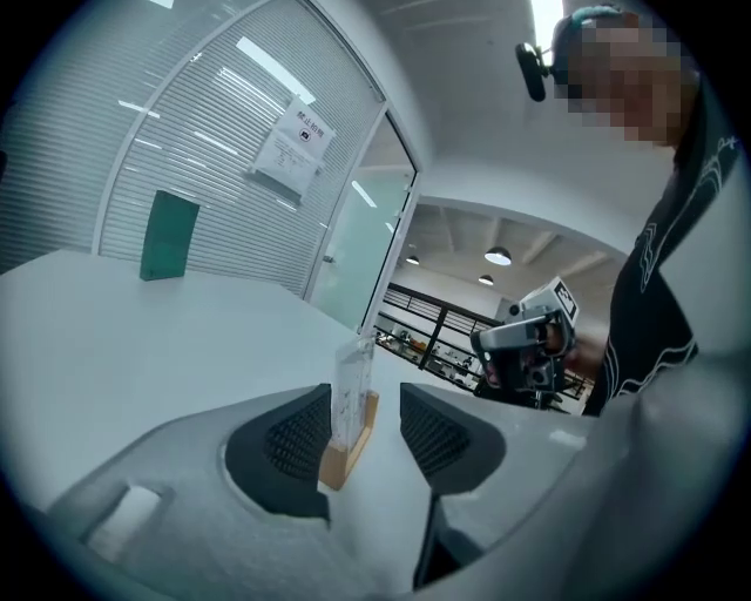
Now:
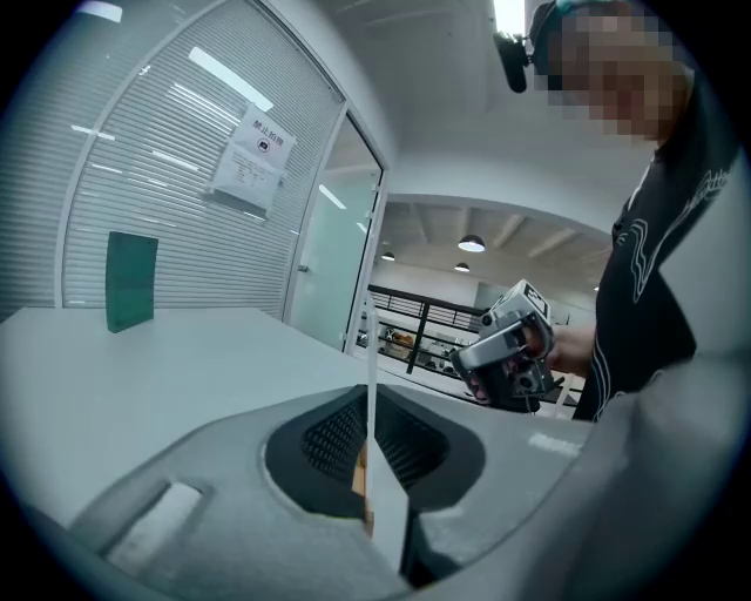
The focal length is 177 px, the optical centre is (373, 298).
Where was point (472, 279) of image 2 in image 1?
[495, 294]
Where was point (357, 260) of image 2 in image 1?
[381, 257]
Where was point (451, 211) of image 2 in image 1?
[481, 222]
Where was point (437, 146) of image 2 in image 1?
[472, 153]
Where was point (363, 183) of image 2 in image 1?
[395, 183]
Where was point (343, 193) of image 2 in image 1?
[374, 191]
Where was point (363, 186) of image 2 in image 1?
[395, 185]
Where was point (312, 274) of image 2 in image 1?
[336, 266]
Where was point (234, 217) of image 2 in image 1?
[270, 199]
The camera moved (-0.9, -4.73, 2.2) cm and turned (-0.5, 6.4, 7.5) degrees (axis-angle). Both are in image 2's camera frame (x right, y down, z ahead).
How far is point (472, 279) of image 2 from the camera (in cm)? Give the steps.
In image 1: (495, 294)
Lens distortion: too large to triangulate
Depth by eye ≈ 520.3 cm
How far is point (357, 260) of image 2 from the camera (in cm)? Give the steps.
In image 1: (381, 257)
Lens distortion: small
With the camera's turn undone = (381, 257) rotated by (0.5, -6.4, -7.5) degrees = (356, 256)
Shift in y = 256 - 260 = -4 px, too small to triangulate
Depth by eye ≈ 188.9 cm
